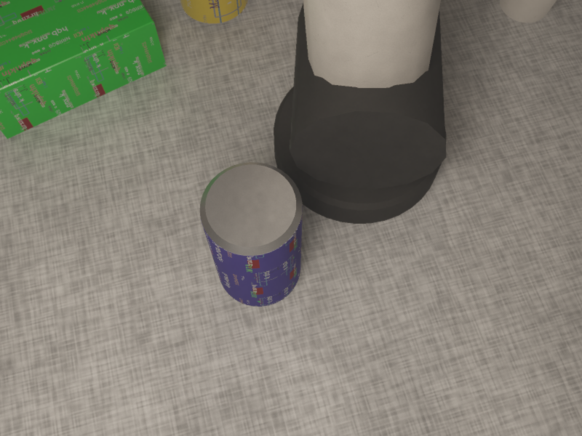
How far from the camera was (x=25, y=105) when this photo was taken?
1.819 ft

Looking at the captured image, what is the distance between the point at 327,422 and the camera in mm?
481

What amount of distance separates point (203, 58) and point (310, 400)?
1.070 ft

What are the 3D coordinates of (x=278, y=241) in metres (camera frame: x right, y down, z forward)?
(-0.008, 0.015, 0.409)

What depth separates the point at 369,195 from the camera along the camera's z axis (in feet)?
1.69

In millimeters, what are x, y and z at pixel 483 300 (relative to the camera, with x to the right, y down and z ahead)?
(152, 65, 518)

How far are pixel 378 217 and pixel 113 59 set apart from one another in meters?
0.26

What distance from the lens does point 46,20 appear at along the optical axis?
0.55m

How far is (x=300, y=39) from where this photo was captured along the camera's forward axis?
479 mm

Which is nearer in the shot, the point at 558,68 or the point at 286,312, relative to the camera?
the point at 286,312

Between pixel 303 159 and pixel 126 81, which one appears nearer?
pixel 303 159

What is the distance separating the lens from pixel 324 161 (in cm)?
47.3

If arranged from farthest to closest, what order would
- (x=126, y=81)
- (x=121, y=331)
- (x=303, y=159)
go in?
(x=126, y=81), (x=121, y=331), (x=303, y=159)

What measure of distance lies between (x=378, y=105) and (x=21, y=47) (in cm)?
31.5

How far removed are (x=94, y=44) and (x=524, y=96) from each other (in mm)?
380

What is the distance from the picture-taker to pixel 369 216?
528 millimetres

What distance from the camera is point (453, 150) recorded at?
1.878ft

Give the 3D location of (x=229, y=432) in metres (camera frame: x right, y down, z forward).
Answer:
(-0.045, 0.157, 0.478)

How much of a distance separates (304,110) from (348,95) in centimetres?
3.6

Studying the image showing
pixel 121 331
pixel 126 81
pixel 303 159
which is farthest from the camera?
pixel 126 81

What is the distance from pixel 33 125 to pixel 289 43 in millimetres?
244

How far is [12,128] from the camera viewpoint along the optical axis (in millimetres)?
570
